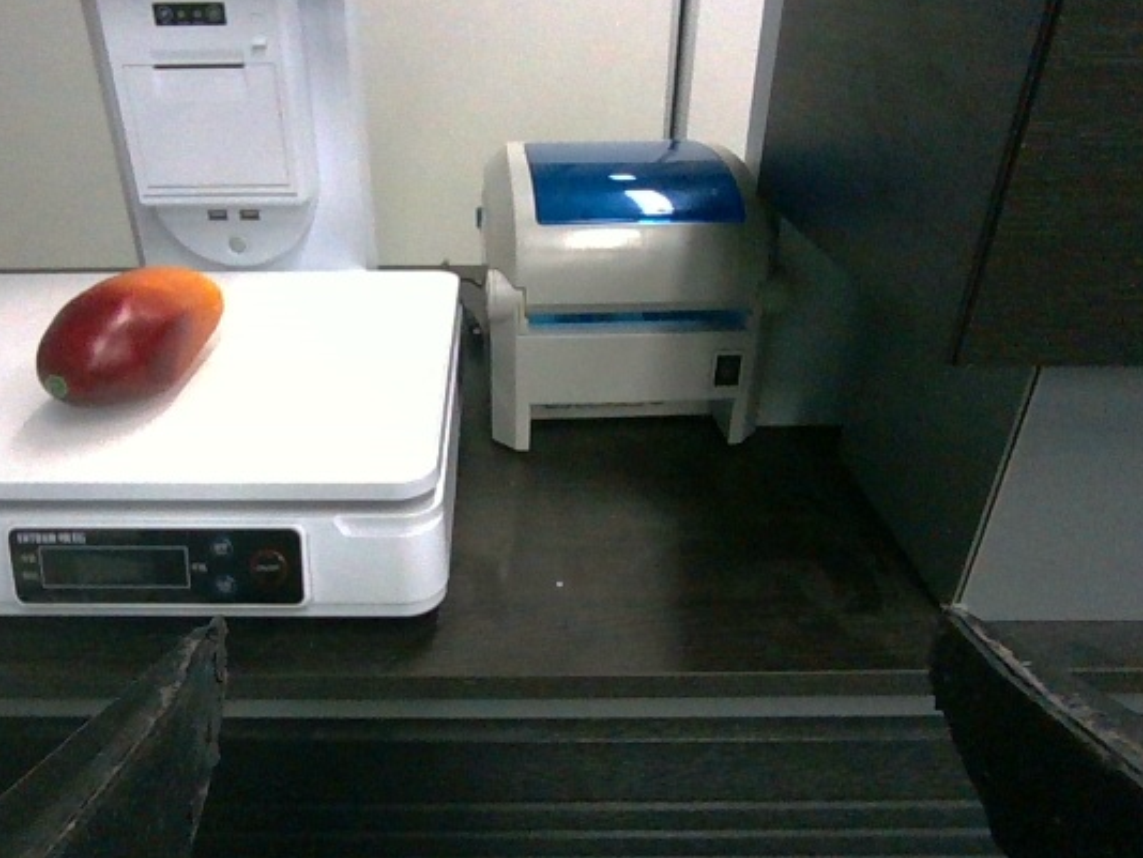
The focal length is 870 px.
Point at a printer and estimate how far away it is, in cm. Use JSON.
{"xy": [626, 279], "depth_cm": 50.2}
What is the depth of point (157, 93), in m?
0.59
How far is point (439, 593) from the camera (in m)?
0.41
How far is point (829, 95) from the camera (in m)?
0.42
